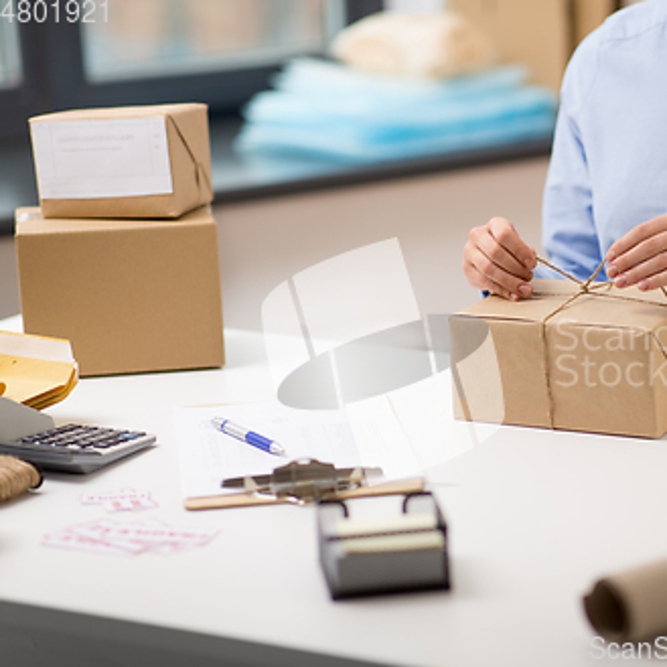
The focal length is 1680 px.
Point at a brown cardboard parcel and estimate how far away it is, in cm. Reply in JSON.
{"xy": [586, 359], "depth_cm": 153.2}
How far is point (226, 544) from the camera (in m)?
1.373
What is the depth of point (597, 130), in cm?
198.4
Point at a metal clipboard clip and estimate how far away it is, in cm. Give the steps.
Pixel: (301, 481)
Edges: (221, 485), (378, 471)
Size in pixels = sqrt((378 - 221)^2 + (485 - 471)^2) = 158 px
Physical size ≈ 13.6 cm
Depth = focal length * physical size / size in pixels = 1680 * 13.6 / 158 = 144.6 cm
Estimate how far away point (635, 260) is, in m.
1.560
